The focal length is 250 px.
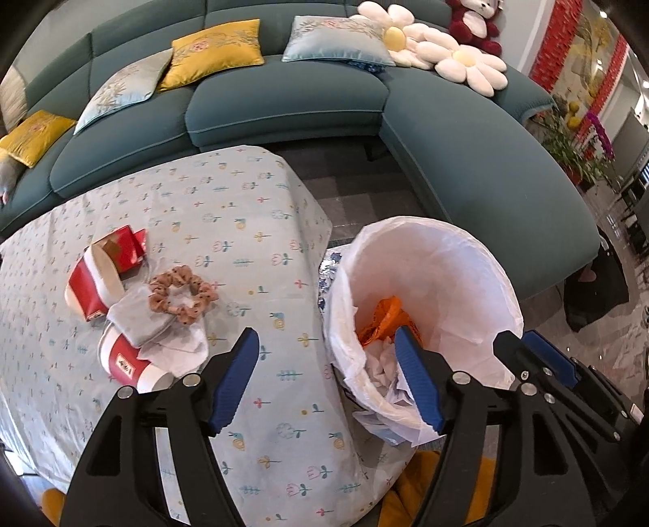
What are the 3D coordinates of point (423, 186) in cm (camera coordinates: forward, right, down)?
(63.5, 27.5, -21.5)

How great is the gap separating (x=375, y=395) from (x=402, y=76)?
108.5 cm

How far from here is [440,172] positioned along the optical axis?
550 millimetres

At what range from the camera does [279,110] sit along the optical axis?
0.693m

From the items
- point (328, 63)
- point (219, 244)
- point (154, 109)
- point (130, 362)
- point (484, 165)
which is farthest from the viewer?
point (328, 63)

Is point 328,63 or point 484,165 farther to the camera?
point 328,63

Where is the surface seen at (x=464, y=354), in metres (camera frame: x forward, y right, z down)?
(0.322, 0.213, 0.140)

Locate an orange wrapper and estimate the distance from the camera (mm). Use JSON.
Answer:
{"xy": [385, 316], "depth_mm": 377}

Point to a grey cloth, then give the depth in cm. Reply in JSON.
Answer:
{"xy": [138, 320], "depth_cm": 19.1}

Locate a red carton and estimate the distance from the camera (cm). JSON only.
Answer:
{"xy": [126, 247], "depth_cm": 24.2}

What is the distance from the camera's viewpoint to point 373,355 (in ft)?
1.389

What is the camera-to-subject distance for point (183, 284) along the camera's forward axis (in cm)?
24.2

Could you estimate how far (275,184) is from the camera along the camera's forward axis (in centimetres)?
34.7

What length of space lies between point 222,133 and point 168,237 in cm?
57.9

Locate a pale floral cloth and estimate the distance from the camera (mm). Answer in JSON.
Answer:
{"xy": [227, 211], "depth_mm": 318}

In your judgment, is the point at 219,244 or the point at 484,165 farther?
the point at 484,165

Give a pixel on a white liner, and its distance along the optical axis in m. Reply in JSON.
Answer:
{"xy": [454, 260], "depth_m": 0.326}

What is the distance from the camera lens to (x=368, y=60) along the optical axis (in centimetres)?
71.4

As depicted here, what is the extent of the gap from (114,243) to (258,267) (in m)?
0.200

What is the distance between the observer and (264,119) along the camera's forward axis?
2.300 feet

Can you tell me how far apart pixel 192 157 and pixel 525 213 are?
0.732m

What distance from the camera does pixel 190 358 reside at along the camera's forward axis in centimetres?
20.5

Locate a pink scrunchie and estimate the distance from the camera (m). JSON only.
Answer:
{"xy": [183, 294], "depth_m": 0.236}
